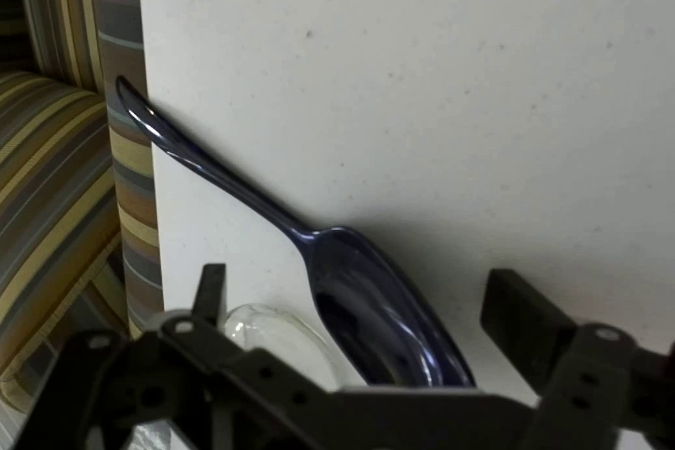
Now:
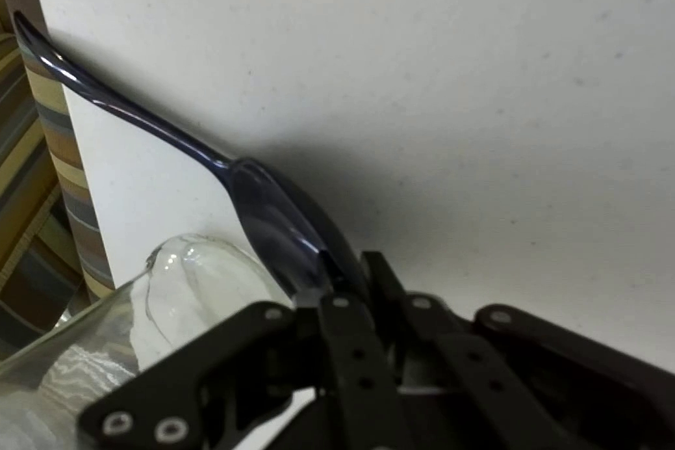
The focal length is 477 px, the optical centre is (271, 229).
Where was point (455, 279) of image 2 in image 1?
hidden
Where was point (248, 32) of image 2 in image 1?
[347, 129]
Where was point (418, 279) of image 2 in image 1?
[494, 380]
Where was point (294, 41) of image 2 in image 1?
[392, 143]
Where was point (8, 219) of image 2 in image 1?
[67, 263]
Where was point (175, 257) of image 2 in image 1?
[241, 325]
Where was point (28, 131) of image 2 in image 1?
[97, 182]
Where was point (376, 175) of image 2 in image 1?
[460, 273]
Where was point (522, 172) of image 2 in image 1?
[616, 290]
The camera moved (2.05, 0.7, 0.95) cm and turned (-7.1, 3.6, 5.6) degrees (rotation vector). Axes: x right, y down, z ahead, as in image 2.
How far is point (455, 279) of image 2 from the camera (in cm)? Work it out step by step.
In image 1: hidden, so can't triangulate
Depth by eye: about 17.0 cm
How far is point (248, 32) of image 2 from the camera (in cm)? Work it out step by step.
In image 1: (347, 129)
Lens distortion: small
With the camera's turn undone = (347, 129) rotated by (7.1, -3.6, -5.6) degrees = (305, 61)
Shift in x = 305 - 248 = 57 px
Pixels from centre = 305 - 271 = 34 px
Depth = (focal length * move right - pixels from centre * move ahead) / shift = (477 * 2.05 - 34 * 0.95) / 57 = (977.85 - 32.3) / 57 = 945.55 / 57 = 16.6 cm
